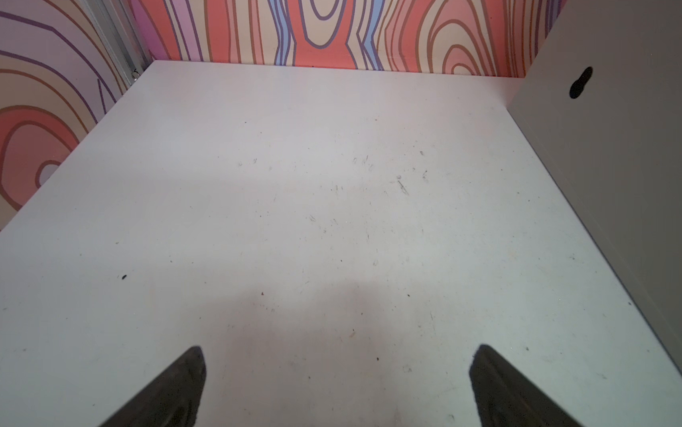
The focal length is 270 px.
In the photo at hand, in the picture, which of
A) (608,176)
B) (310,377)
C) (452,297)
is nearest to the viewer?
(310,377)

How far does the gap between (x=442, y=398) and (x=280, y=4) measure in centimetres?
43.0

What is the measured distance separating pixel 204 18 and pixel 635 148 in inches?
18.76

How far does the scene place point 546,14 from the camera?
0.364 metres

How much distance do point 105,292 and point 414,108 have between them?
33.0 centimetres

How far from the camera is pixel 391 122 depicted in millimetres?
302

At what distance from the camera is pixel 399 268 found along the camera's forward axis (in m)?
0.194

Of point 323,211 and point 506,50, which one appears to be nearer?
point 323,211

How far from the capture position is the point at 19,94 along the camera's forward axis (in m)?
0.255

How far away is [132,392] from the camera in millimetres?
142

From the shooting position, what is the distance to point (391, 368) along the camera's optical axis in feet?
0.511

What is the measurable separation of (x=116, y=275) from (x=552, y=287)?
0.302 metres

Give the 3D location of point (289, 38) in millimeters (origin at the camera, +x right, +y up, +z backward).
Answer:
(-74, 234, -381)

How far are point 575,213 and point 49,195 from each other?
17.41 inches

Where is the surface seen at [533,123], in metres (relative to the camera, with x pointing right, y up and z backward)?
(0.203, 0.089, -0.286)

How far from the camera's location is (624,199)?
197 mm

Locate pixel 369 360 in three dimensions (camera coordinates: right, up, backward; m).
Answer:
(0.017, -0.080, -0.157)

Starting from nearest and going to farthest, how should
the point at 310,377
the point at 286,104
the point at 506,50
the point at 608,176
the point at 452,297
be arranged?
the point at 310,377, the point at 452,297, the point at 608,176, the point at 286,104, the point at 506,50

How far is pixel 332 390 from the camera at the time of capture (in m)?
0.148

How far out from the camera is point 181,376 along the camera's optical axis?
82mm

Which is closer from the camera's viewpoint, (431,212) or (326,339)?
(326,339)

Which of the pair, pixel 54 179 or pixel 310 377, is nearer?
pixel 310 377

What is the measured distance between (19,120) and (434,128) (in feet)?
1.378
